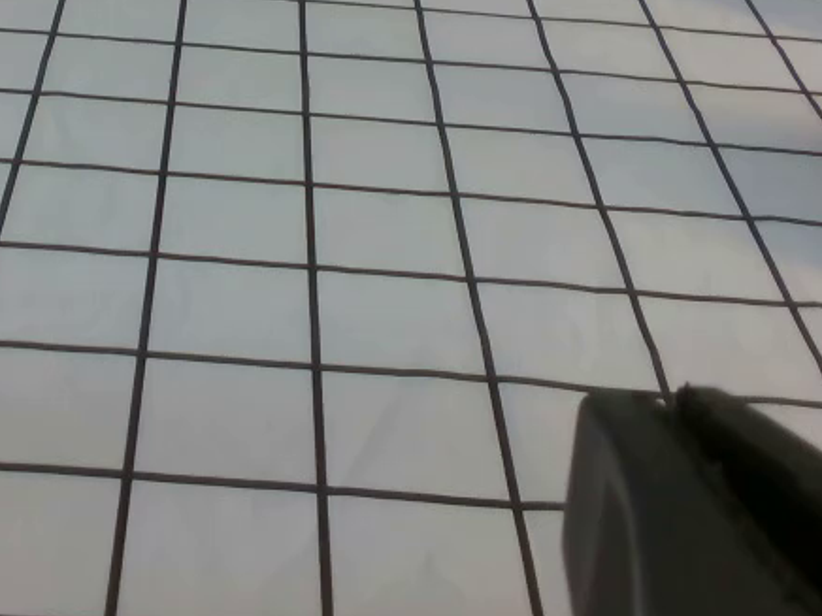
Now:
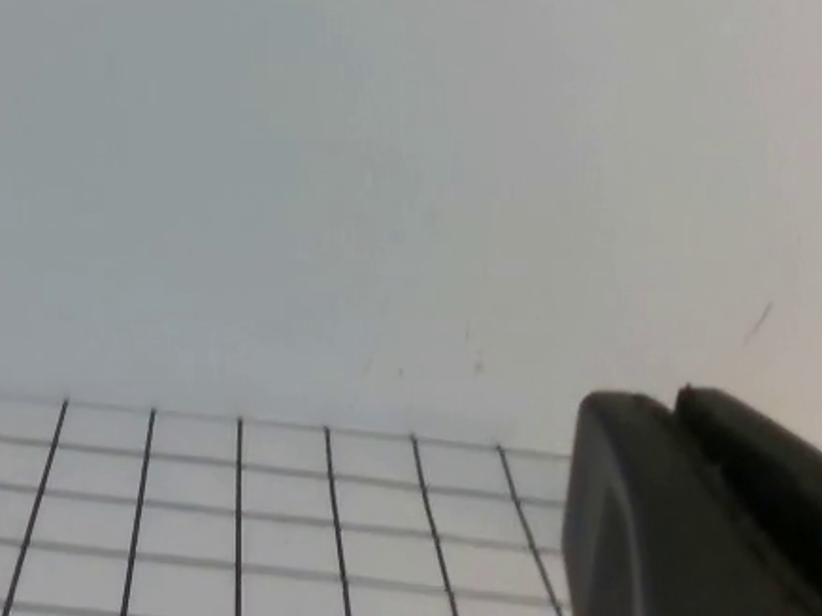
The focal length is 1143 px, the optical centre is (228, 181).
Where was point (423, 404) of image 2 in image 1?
out of view
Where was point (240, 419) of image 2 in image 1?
out of view
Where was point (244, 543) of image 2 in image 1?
out of view
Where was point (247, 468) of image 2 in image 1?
out of view
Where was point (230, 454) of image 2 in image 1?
out of view
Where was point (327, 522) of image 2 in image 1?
out of view
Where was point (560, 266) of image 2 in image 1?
out of view
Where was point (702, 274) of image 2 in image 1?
out of view
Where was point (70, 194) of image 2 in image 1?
out of view
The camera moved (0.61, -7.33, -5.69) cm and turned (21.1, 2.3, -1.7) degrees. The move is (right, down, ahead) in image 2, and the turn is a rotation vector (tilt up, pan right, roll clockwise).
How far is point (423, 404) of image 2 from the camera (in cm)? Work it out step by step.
Match in image 1: out of view, so can't triangulate
Depth: about 66.4 cm
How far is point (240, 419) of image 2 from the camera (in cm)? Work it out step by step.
Match in image 1: out of view, so can't triangulate
Depth: about 66.8 cm
